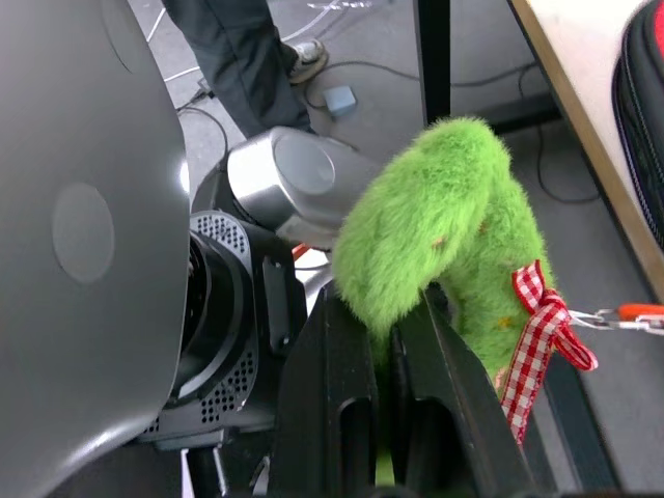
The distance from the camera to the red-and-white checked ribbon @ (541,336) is 9.2 centimeters.
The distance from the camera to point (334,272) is 7.8 centimeters.
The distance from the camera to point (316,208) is 32.6 centimeters.
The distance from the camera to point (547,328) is 9.1 centimeters.
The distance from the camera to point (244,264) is 21.5 centimeters.
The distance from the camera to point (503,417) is 6.1 centimeters.
